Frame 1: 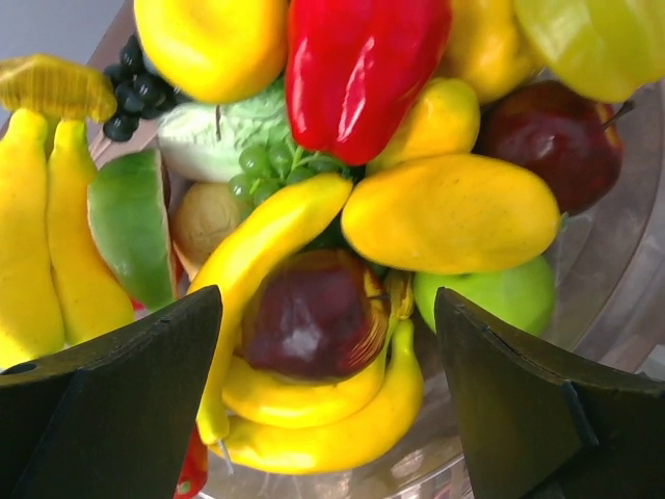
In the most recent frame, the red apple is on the right.
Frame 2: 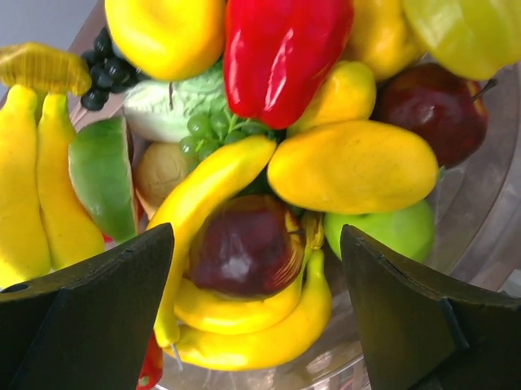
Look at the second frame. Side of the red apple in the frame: right.
